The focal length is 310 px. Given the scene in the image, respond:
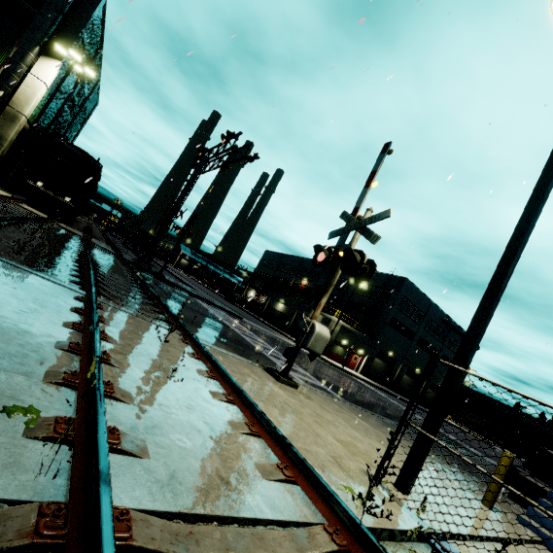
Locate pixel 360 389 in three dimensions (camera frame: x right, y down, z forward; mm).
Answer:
(5982, 8116, 22278)

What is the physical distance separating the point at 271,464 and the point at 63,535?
2.15 meters

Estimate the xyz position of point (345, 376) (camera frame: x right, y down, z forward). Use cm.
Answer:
(601, 878, 2711)

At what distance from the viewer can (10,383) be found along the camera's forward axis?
88.9 inches

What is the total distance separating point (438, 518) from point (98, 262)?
12791mm

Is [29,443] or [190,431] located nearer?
[29,443]

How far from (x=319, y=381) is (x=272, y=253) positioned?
61.9 m

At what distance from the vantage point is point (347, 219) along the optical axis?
9006 mm

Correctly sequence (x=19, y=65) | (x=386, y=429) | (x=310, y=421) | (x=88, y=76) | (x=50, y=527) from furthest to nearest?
(x=88, y=76)
(x=19, y=65)
(x=386, y=429)
(x=310, y=421)
(x=50, y=527)

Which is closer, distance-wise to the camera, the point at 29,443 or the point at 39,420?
the point at 29,443

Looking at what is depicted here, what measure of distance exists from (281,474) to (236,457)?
1.56 feet

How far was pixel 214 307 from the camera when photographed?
77.5 ft

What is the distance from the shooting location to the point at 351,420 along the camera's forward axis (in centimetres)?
786

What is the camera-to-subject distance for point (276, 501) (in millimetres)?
2631

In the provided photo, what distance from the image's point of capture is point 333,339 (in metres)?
38.6

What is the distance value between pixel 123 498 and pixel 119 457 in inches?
14.5

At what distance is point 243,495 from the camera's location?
8.07 feet

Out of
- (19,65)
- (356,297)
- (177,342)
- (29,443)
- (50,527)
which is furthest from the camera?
(356,297)

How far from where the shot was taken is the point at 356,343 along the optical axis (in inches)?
1619

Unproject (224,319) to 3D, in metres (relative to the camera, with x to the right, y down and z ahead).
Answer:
(-3.23, 2.66, 19.00)

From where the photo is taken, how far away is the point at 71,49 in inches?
752

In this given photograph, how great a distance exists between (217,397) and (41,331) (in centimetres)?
225

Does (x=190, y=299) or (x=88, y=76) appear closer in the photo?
(x=190, y=299)
